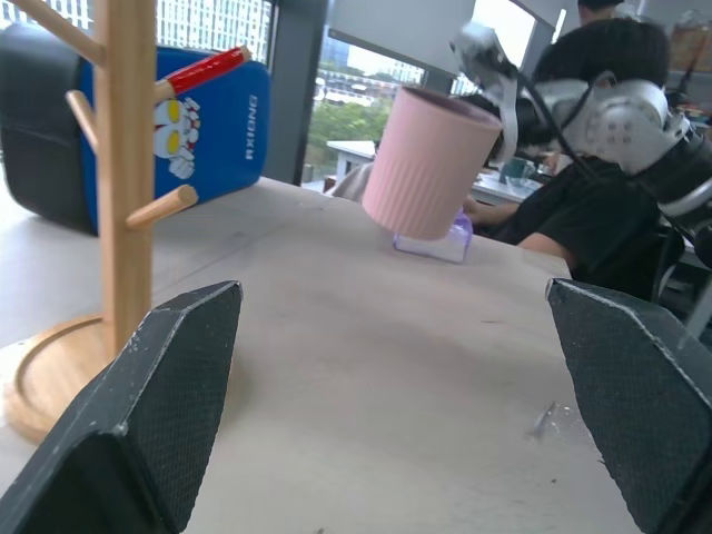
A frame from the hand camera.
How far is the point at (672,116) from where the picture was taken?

The camera is 0.37 m from the point at (672,116).

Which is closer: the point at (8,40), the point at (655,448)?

Pretty sure it's the point at (655,448).

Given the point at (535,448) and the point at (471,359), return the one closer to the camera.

The point at (535,448) is in front.

